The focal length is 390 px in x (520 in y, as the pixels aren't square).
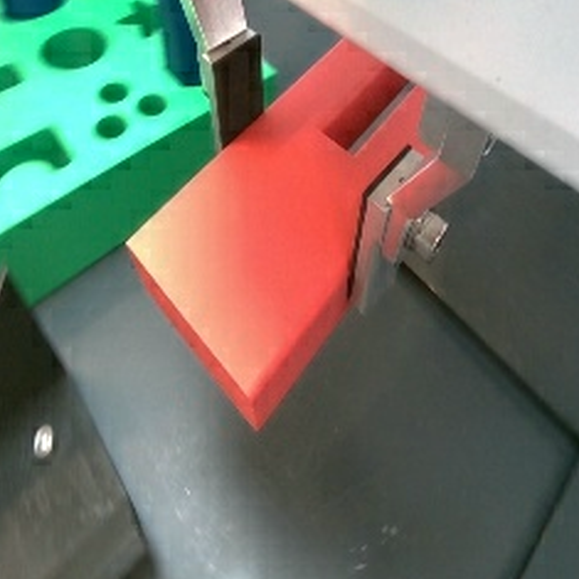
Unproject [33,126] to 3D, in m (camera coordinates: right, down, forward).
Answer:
(-0.173, -0.083, 0.254)

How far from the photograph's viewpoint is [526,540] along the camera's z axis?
201 millimetres

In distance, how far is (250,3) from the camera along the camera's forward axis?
351mm

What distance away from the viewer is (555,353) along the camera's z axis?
22.6 centimetres

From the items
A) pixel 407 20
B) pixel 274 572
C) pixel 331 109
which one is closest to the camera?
pixel 407 20

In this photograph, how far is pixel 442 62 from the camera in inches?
2.62

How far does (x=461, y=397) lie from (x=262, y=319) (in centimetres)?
16.7

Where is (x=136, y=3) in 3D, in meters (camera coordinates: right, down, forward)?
(-0.140, -0.196, 0.345)

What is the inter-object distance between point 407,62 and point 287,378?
80mm

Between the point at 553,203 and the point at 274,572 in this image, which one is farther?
the point at 553,203

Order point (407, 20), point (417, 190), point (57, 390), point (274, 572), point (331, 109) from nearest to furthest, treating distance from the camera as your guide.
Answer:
point (407, 20)
point (417, 190)
point (331, 109)
point (274, 572)
point (57, 390)

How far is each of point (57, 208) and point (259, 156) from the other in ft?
0.488

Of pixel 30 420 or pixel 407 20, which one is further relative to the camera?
pixel 30 420

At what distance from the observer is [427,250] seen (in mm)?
111

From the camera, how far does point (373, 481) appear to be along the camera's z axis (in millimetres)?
211

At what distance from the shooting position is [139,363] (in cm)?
23.4

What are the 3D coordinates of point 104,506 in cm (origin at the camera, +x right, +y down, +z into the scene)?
(-9.3, 8.2, 18.9)

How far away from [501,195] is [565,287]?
54 mm

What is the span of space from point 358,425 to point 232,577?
0.091 meters

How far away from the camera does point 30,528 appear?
182 millimetres

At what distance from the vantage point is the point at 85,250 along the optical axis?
25.5 cm

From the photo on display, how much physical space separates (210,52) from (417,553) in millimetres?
198
